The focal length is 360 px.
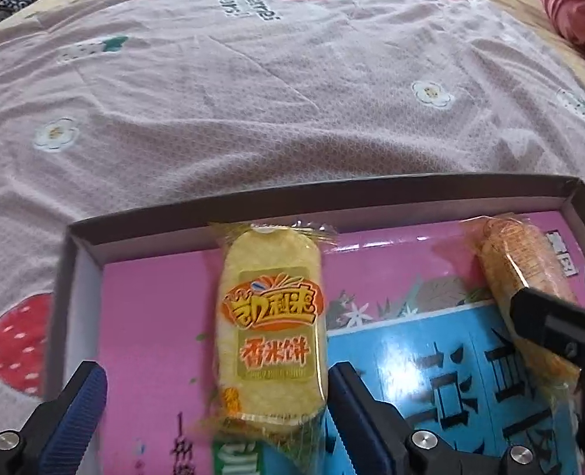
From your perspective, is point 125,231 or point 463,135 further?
point 463,135

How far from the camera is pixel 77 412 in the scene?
3.08 inches

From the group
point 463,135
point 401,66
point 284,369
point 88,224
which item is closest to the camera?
point 284,369

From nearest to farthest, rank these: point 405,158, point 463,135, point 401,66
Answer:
point 405,158 < point 463,135 < point 401,66

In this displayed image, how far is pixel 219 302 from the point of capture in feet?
0.420

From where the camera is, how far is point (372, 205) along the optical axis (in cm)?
17.0

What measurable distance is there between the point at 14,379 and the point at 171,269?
0.096 metres

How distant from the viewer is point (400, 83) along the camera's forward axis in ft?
0.816

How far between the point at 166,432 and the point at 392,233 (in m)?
0.138

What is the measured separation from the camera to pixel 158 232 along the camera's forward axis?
15.2cm

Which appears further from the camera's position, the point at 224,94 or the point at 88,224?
the point at 224,94

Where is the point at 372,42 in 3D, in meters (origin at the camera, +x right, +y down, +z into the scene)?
(0.080, -0.174, 0.287)

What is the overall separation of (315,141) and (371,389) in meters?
0.128

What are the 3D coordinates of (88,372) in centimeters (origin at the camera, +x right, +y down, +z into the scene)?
(-6.3, 4.2, 9.4)

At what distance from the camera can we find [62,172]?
7.33 inches

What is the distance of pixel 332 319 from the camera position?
0.497 ft

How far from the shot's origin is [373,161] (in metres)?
0.196

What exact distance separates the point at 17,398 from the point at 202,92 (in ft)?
0.708

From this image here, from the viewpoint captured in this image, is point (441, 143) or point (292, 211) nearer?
point (292, 211)

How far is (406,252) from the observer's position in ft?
0.565

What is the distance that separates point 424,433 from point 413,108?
214 millimetres

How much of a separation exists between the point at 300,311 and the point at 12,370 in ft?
0.452

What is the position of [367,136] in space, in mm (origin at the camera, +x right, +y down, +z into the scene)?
(44, -58, 200)
